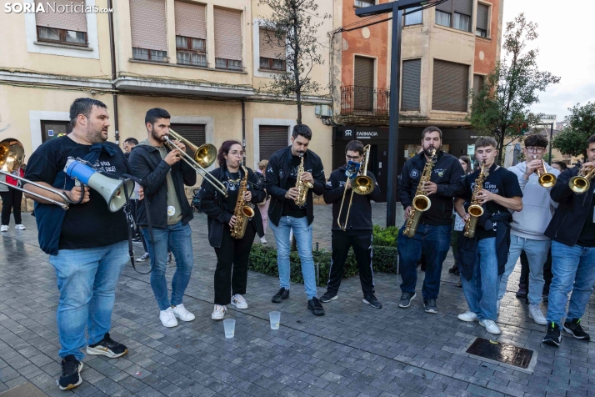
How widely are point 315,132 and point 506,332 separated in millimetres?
13294

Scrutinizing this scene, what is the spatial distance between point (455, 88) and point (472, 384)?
56.7 ft

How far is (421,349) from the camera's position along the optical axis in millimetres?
4070

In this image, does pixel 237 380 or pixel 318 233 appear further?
pixel 318 233

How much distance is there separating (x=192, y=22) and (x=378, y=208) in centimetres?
943

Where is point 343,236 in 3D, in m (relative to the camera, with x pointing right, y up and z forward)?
(0.59, -0.48, 5.17)

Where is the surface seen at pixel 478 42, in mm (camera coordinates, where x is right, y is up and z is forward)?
(8539, 7361, 19203)

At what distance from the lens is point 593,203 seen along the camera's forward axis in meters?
4.11

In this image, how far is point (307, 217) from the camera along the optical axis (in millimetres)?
5090

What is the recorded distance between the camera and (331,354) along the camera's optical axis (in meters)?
3.94

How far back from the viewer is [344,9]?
1662 centimetres

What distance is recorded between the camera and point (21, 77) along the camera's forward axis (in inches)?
447

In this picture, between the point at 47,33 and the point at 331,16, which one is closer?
the point at 47,33

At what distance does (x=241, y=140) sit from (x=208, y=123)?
1.42m

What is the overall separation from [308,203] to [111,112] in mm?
10059

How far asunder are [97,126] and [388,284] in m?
4.51

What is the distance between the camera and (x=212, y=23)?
14.0 meters

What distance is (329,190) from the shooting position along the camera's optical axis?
5.24 metres

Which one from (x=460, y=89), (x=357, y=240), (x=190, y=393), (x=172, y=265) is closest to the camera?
(x=190, y=393)

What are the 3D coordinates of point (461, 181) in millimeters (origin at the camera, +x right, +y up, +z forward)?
(1905, 199, 4742)

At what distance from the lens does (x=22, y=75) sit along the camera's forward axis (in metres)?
11.4

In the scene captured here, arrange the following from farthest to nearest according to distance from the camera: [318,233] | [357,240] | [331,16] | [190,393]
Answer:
[331,16] > [318,233] > [357,240] > [190,393]

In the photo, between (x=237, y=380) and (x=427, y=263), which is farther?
(x=427, y=263)
